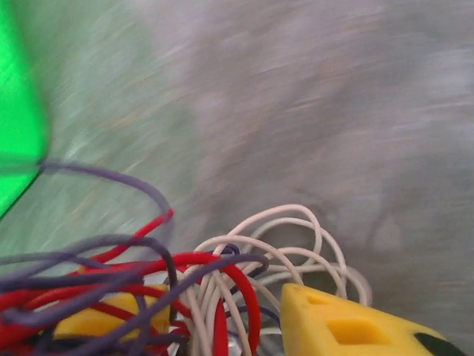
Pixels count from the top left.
<question>Tell me whether the jaws would still fall short of the green basket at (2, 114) once pushed 46 millimetres along their axis.
a: Yes
b: No</question>
<answer>a</answer>
<question>What lateral and vertical jog brings the TCP onto the line toward the green basket?
a: right: 117 millimetres, up: 31 millimetres
b: left: 117 millimetres, down: 31 millimetres
c: left: 117 millimetres, up: 31 millimetres
d: right: 117 millimetres, down: 31 millimetres</question>
<answer>c</answer>
